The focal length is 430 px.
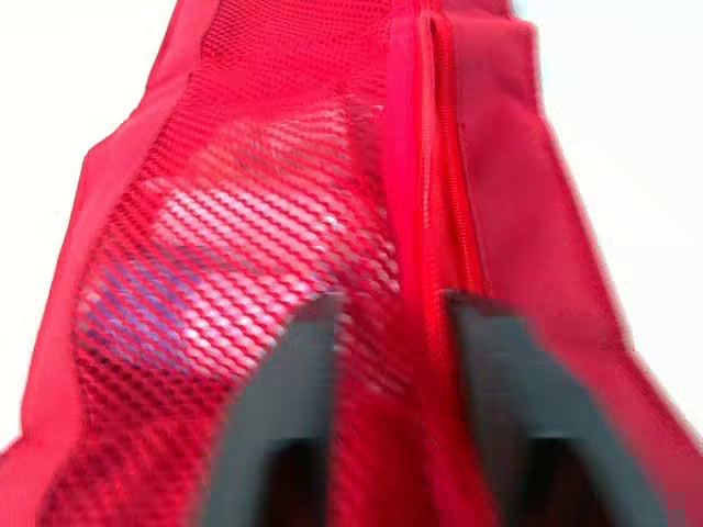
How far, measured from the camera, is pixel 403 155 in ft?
0.373

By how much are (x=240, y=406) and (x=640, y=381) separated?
82 mm

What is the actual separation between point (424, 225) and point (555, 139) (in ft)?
0.200

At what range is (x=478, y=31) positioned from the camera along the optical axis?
0.461ft

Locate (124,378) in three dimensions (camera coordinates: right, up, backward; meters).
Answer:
(-0.058, -0.029, -0.109)

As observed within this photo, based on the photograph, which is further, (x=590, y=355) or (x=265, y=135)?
(x=265, y=135)

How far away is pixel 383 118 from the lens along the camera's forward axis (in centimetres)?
12.2

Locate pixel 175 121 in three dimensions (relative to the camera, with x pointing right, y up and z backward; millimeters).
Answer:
(-64, 52, -154)

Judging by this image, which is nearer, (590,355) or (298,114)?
(590,355)

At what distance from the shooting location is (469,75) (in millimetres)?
134

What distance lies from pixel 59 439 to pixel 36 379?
0.021 m

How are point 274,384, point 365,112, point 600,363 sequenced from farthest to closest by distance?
1. point 365,112
2. point 600,363
3. point 274,384

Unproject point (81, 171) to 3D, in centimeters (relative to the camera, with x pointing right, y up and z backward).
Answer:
(-11.2, 3.8, -17.5)

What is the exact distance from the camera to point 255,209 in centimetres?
11.9

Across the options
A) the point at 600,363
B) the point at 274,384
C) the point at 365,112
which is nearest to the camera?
the point at 274,384

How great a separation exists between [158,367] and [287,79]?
0.107 m

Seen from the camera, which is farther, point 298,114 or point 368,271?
point 298,114

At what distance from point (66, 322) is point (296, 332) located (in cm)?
8.0

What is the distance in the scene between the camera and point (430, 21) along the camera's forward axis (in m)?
0.130

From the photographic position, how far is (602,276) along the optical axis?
10.6cm

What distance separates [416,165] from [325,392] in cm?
6.8

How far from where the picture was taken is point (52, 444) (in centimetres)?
11.0

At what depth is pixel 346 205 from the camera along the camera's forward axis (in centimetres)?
11.0
